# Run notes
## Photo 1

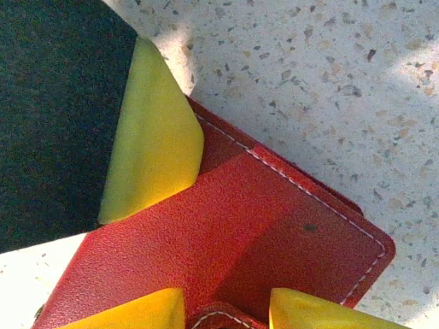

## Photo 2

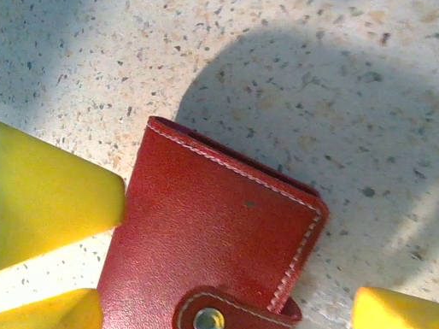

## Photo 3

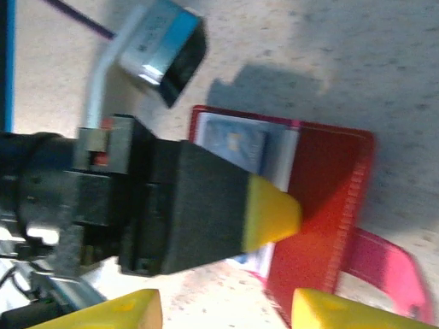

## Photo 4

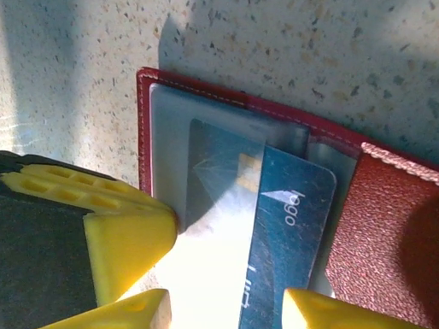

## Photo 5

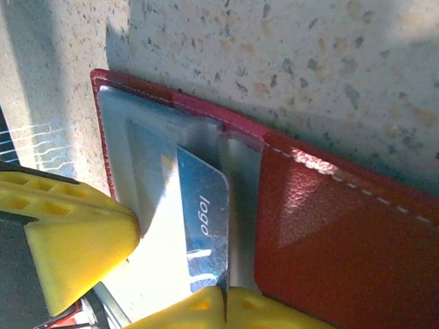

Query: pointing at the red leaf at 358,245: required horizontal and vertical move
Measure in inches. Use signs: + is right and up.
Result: (0.9, 1.4)
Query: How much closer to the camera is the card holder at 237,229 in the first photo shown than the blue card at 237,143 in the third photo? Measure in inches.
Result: 4.7
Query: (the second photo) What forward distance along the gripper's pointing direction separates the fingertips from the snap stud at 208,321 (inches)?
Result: 0.3
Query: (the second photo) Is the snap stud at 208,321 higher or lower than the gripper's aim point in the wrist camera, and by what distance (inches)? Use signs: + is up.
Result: -0.7
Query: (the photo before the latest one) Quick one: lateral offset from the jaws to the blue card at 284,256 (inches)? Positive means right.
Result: 0.7
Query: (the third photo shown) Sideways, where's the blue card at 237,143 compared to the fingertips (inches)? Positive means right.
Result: 0.3
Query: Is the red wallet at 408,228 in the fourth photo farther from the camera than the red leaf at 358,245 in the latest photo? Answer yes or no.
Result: Yes
